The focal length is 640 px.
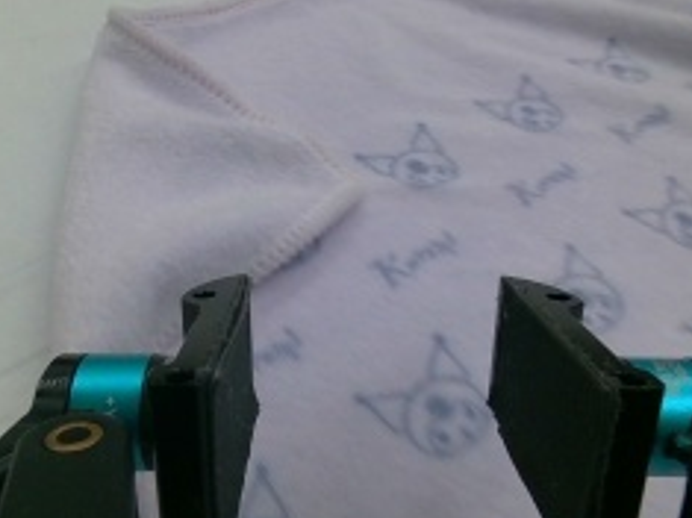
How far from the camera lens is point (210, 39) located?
0.747 feet

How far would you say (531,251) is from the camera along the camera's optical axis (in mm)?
183

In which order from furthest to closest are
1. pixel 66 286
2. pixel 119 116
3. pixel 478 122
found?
pixel 478 122 > pixel 119 116 > pixel 66 286

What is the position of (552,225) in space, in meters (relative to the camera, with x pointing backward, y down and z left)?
(-0.192, -0.010, -0.060)

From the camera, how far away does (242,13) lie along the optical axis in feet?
0.793

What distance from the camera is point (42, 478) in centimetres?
5.8

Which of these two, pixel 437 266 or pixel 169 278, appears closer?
pixel 169 278

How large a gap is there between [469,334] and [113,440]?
11.1 centimetres

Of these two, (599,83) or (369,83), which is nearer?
(369,83)

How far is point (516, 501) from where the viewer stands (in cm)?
13.4

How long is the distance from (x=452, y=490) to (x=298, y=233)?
75mm

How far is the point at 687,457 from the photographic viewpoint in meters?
0.075

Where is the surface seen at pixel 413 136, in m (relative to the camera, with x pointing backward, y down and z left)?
(-0.209, -0.039, -0.021)

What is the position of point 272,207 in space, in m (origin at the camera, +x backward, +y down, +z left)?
(-0.174, -0.014, 0.020)

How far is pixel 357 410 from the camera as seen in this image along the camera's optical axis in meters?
0.142

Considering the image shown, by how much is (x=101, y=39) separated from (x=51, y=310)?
11.5cm

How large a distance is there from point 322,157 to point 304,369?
0.239 feet

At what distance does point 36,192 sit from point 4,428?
69 millimetres

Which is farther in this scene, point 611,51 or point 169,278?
point 611,51

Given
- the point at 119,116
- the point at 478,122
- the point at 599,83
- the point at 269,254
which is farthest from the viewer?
the point at 599,83

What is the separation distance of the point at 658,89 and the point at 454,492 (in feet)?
0.613

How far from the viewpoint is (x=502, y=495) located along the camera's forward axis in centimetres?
13.5

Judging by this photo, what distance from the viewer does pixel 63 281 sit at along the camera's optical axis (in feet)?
0.470
